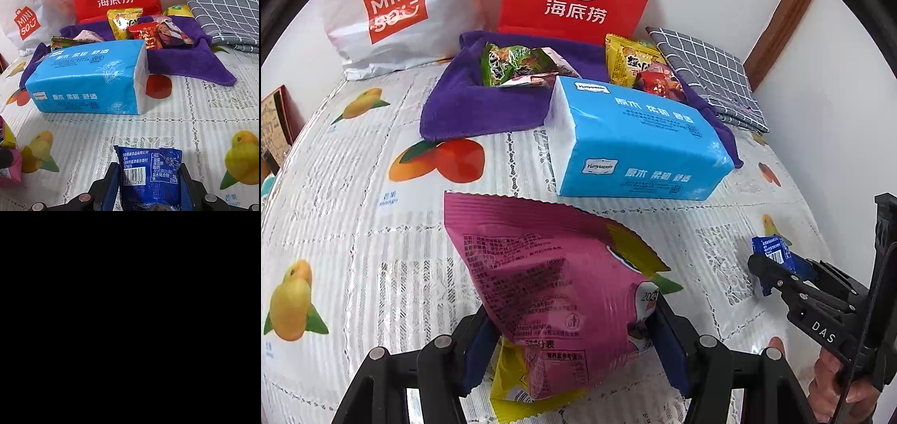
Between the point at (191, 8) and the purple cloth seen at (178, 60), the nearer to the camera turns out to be the purple cloth seen at (178, 60).
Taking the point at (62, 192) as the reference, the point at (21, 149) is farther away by 49 mm.
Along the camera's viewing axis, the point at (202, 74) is 212 mm out.
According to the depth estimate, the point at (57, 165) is 154 mm from the camera.
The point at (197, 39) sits 251 mm from the camera.
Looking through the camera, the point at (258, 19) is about 301 mm away.
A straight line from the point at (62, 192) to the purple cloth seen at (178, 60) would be 217 mm long.
